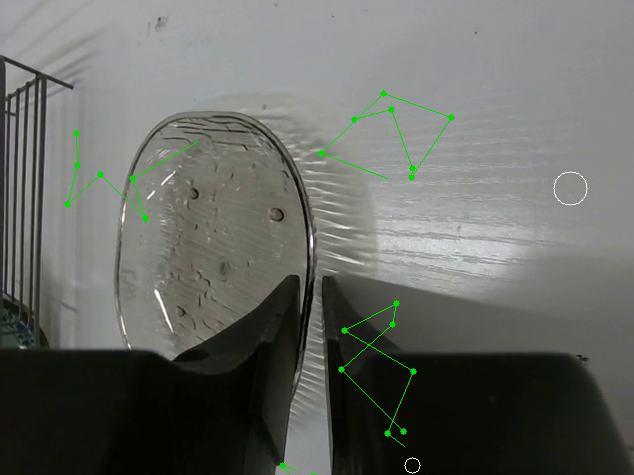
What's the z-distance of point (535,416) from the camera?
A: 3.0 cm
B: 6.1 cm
A
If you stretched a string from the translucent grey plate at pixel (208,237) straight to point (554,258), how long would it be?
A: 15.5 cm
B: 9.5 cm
A
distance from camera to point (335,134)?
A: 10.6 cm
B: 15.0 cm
B
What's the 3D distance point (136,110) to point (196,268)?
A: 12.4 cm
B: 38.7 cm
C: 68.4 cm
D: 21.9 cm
A
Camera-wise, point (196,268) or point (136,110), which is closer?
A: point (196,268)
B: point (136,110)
A
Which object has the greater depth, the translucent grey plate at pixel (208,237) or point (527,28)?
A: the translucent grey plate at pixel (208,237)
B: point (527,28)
A
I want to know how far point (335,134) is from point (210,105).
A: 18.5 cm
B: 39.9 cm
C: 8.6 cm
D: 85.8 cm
C
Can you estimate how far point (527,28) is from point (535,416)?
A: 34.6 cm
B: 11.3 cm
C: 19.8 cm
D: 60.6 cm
B
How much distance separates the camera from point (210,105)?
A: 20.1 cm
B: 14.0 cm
A
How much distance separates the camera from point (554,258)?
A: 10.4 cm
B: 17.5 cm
A
